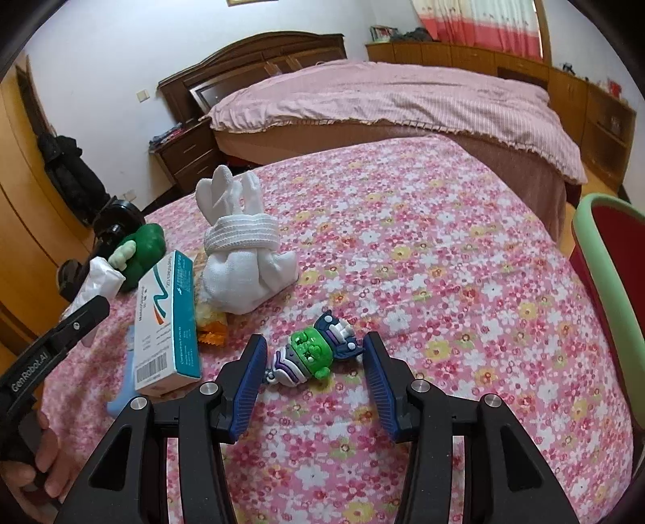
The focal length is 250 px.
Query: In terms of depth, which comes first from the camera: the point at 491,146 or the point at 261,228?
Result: The point at 261,228.
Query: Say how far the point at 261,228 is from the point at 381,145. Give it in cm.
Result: 21.7 cm.
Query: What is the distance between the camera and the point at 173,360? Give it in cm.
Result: 10.6 cm.
